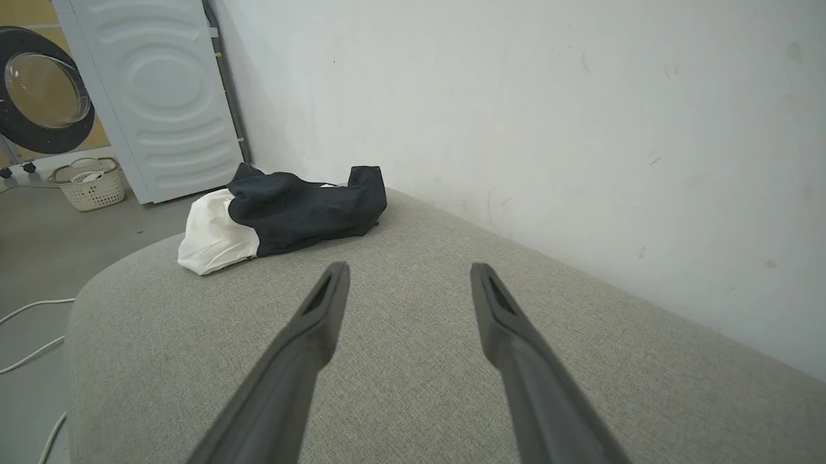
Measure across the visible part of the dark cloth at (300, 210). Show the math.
Physical size ≈ 19.0 cm
Edge pixels: (228, 209), (381, 212)
Apparent size = sqrt((381 - 228)^2 + (212 - 209)^2) = 153 px
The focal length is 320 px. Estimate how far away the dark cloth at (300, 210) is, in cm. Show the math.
Distance = focal length * physical size / apparent size = 320 * 19.0 / 153 = 39.7 cm
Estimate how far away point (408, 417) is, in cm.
22.1
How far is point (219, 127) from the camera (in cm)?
146.3
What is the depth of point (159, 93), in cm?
127.0
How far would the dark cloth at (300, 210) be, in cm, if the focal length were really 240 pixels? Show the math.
Distance = focal length * physical size / apparent size = 240 * 19.0 / 153 = 29.8 cm
